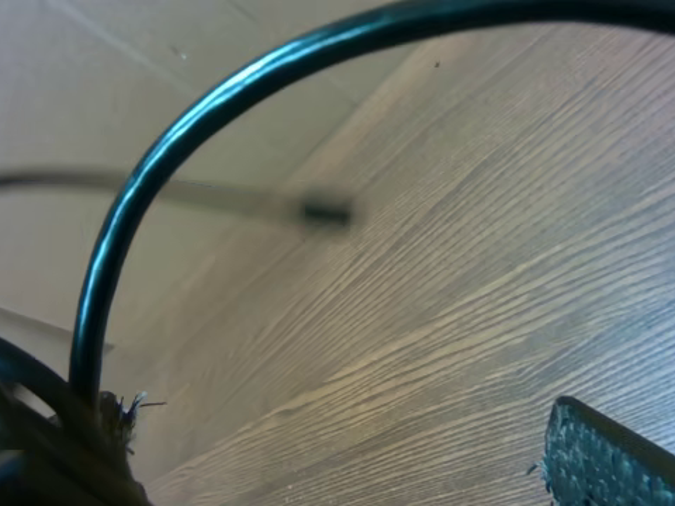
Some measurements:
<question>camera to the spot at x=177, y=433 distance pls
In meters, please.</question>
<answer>Its depth is about 0.650 m.</answer>
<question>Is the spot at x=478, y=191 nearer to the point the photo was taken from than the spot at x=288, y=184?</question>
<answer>yes</answer>
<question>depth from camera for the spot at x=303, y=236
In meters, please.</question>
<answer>It's roughly 0.612 m from the lens.</answer>
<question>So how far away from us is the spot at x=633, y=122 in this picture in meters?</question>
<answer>I'd say 0.321 m.</answer>
